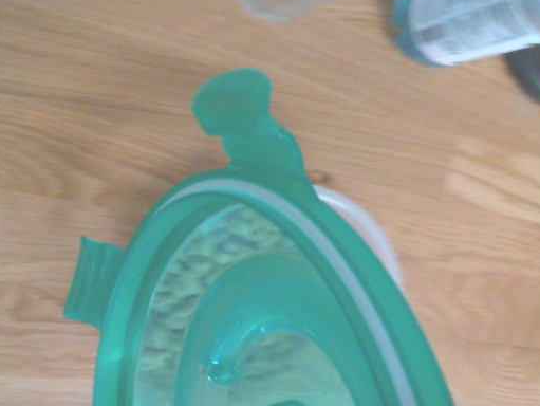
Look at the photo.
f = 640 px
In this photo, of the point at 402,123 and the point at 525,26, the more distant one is the point at 402,123.
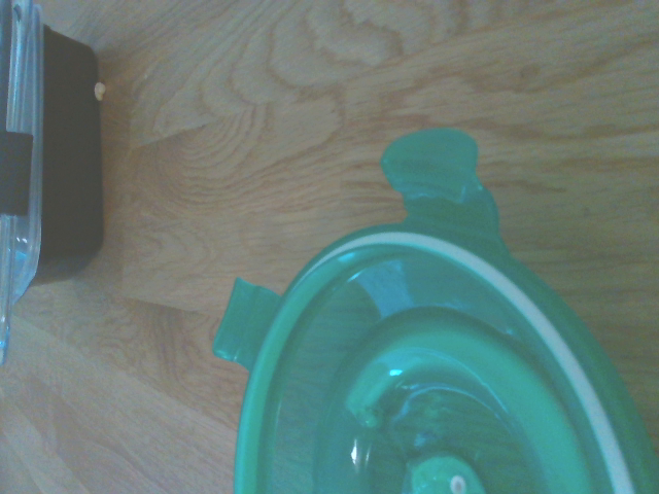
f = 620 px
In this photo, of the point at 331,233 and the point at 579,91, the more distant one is the point at 331,233.
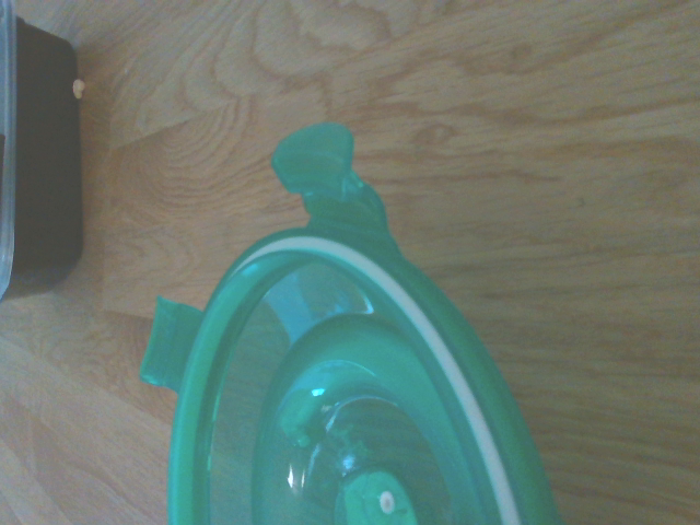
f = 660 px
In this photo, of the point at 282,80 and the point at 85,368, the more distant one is the point at 85,368.
